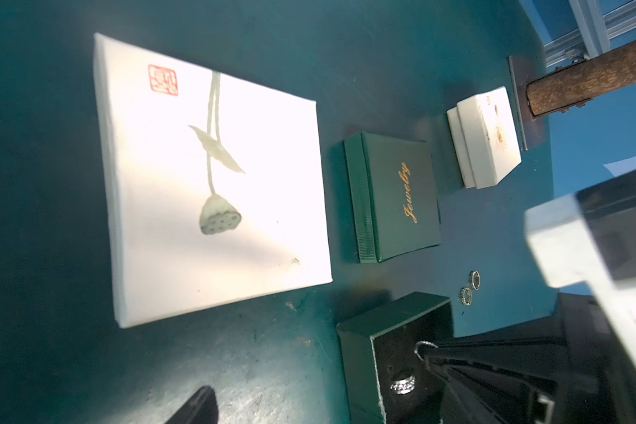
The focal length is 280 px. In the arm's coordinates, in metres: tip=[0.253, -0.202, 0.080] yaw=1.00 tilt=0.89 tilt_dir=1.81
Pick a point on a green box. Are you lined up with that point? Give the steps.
Green box: pixel (389, 164)
Going straight down, the gripper lands at: (246, 340)
Offset right in the image ~ 0.091 m
Offset up in the image ~ 0.102 m
Image right, in the arm's axes = (cos(yaw), sin(yaw)) = (cos(1.00), sin(1.00)) = (0.540, 0.841)
Image up, in the arm's axes = (-sin(yaw), cos(yaw)) = (-0.841, 0.540)
Move = offset right * image right + offset up * image up = 0.091 * (0.540, 0.841) + 0.102 * (-0.841, 0.540) = (-0.037, 0.132) m
Target = tip + move = (0.253, -0.202) + (-0.037, 0.132) = (0.216, -0.070) m
Distance to move = sqrt((-0.037)**2 + 0.132**2) = 0.137 m
Lined up (within 0.02 m)? 0.137 >= 0.02, so no
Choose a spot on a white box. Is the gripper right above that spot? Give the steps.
White box: pixel (203, 250)
Going straight down, the gripper lands at: (246, 340)
Offset right in the image ~ -0.034 m
Offset up in the image ~ 0.042 m
Image right, in the arm's axes = (cos(yaw), sin(yaw)) = (cos(1.00), sin(1.00)) = (0.540, 0.841)
Image up, in the arm's axes = (-sin(yaw), cos(yaw)) = (-0.841, 0.540)
Move = offset right * image right + offset up * image up = -0.034 * (0.540, 0.841) + 0.042 * (-0.841, 0.540) = (-0.054, -0.006) m
Target = tip + move = (0.253, -0.202) + (-0.054, -0.006) = (0.199, -0.208) m
Distance to move = sqrt((-0.054)**2 + (-0.006)**2) = 0.054 m
Lined up (within 0.02 m)? 0.054 >= 0.02, so no
